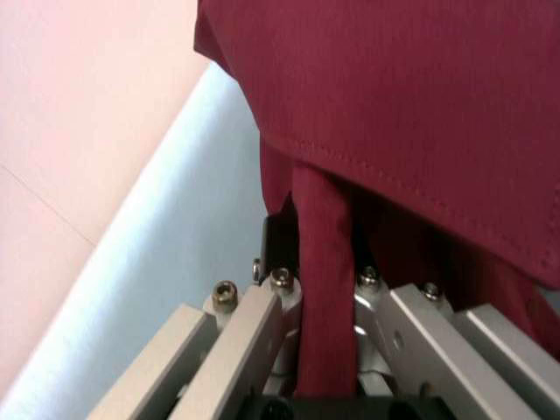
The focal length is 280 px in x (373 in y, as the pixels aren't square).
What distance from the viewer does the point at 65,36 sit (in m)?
0.434

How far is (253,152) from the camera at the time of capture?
604 mm

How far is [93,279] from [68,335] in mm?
62

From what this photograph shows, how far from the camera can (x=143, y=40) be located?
21.40 inches

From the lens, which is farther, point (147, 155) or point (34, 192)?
point (147, 155)

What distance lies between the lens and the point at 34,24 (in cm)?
40.3

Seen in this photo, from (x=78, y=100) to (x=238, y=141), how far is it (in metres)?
0.273

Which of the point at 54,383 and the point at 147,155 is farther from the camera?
the point at 147,155

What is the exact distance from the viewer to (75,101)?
44.1 cm

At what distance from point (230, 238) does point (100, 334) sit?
235 millimetres

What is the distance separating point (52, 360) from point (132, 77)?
1.212 ft

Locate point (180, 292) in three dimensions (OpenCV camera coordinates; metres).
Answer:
(-0.155, 0.096, 0.454)

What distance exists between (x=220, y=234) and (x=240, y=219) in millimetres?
55

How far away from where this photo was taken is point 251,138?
607 millimetres

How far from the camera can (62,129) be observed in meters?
0.424

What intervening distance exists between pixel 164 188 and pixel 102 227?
0.112 m

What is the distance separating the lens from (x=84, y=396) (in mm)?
355

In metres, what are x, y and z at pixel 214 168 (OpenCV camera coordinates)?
(-0.117, -0.062, 0.530)

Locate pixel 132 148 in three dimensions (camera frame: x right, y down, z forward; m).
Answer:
(-0.266, -0.089, 0.518)

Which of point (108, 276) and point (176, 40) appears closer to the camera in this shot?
point (108, 276)

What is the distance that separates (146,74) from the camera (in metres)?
0.548
